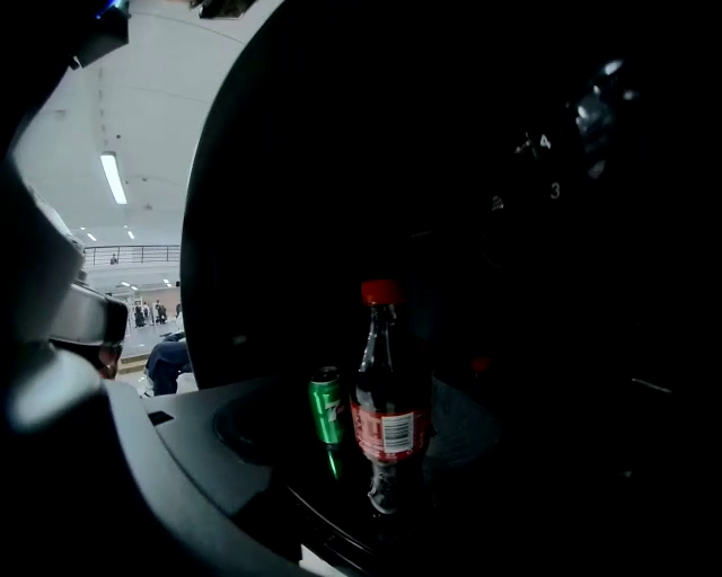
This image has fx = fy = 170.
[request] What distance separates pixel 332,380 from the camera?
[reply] roughly 8.7 in
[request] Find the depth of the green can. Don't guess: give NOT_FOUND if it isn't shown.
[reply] roughly 8.2 in
